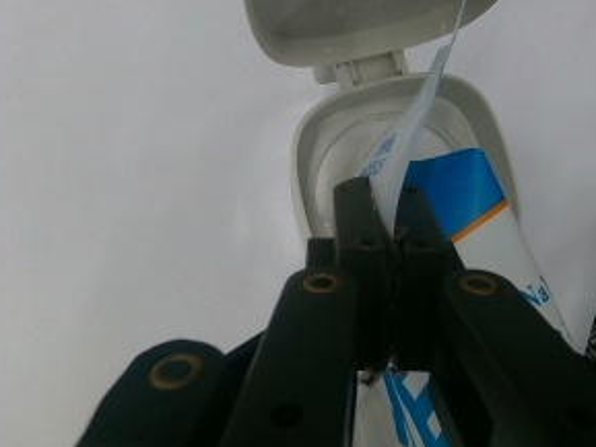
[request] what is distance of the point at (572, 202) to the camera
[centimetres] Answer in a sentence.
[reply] The z-distance from the camera to the point at (572, 202) is 24.8 centimeters.
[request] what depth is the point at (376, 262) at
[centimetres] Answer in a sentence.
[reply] The range from the camera to the point at (376, 262) is 8.7 centimeters.
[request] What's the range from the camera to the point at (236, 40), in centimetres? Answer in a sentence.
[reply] The point at (236, 40) lies at roughly 25.3 centimeters from the camera.
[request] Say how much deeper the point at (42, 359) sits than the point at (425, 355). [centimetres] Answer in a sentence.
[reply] The depth gap between the point at (425, 355) and the farther point at (42, 359) is 16.1 centimeters.
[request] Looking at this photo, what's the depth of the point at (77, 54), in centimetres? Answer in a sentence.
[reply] The point at (77, 54) lies at roughly 25.4 centimeters from the camera.
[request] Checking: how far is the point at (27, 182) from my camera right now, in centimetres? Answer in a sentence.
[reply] The z-distance from the camera to the point at (27, 182) is 25.1 centimeters.
